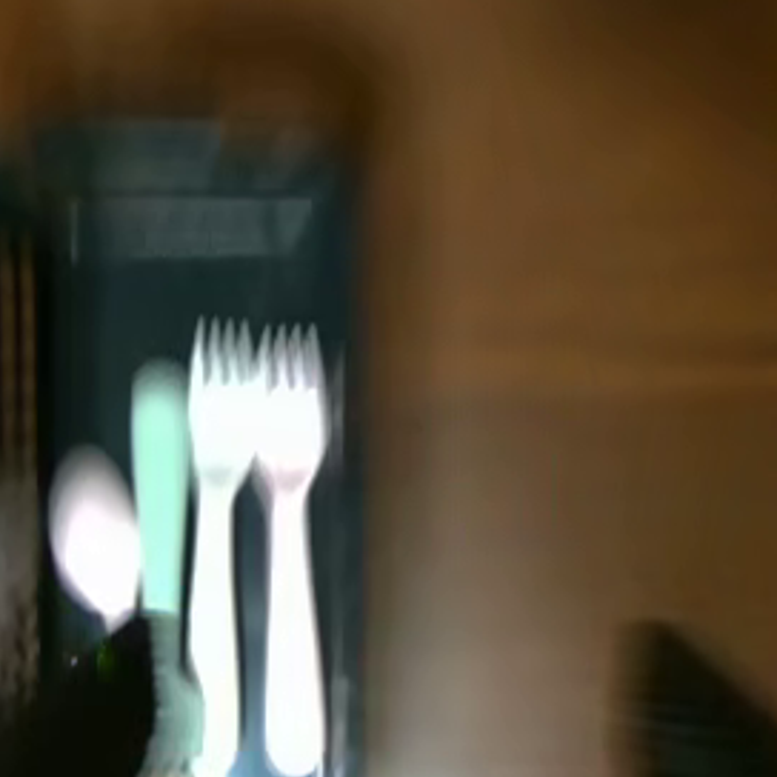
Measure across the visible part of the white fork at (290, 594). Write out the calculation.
Physical size: about 16.8 cm
Endpoints: (289, 775), (293, 332)
Size in the image = sqrt((293 - 289)^2 + (775 - 332)^2) = 443 px
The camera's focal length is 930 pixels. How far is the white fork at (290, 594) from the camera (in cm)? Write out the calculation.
Distance = focal length * physical size / size in the image = 930 * 16.8 / 443 = 35.3 cm
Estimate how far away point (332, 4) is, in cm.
36.0
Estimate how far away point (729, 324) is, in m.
0.357
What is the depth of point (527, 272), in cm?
35.9
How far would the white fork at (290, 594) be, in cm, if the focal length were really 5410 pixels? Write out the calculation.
Distance = focal length * physical size / size in the image = 5410 * 16.8 / 443 = 205.2 cm
